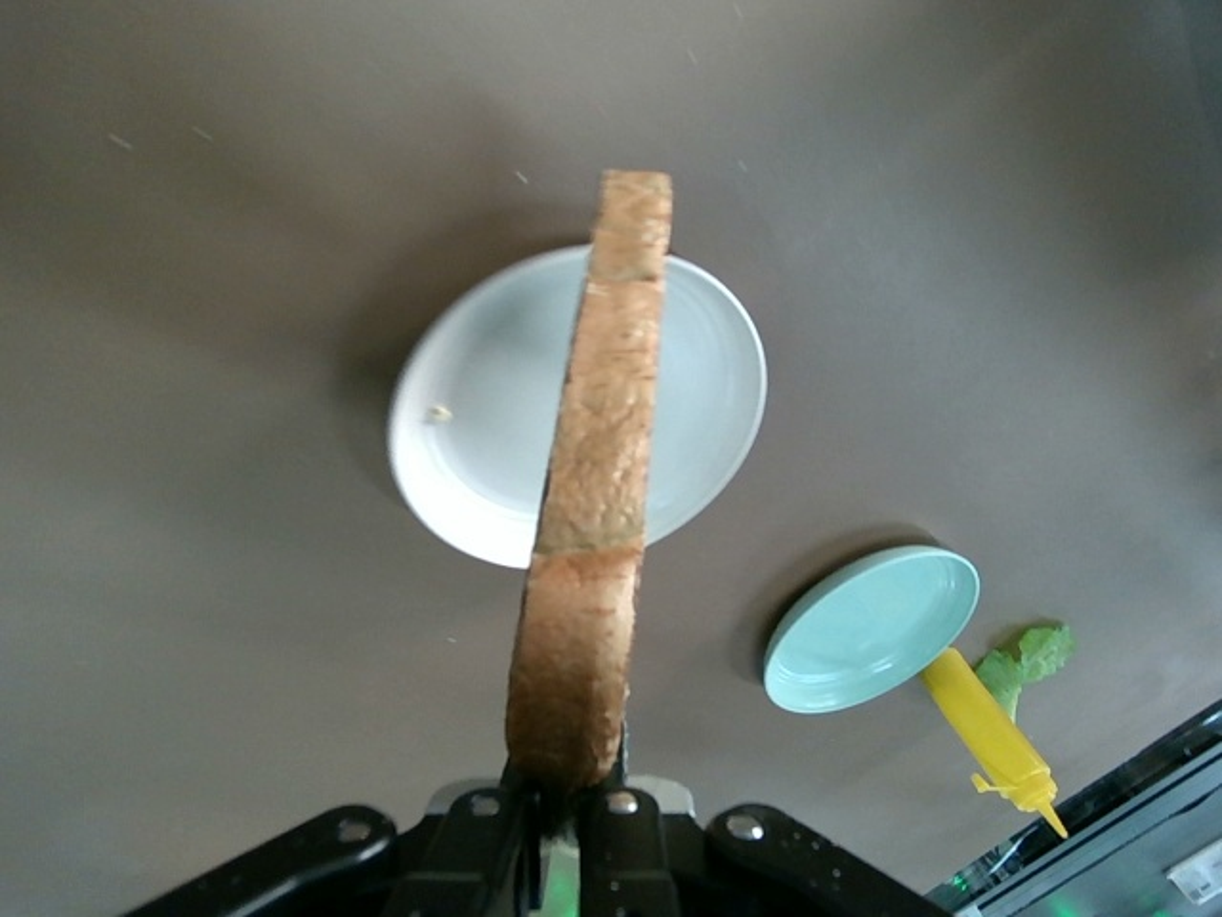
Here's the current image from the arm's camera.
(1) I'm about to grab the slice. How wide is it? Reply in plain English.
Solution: Width-wise, the slice comes in at 1.7cm.
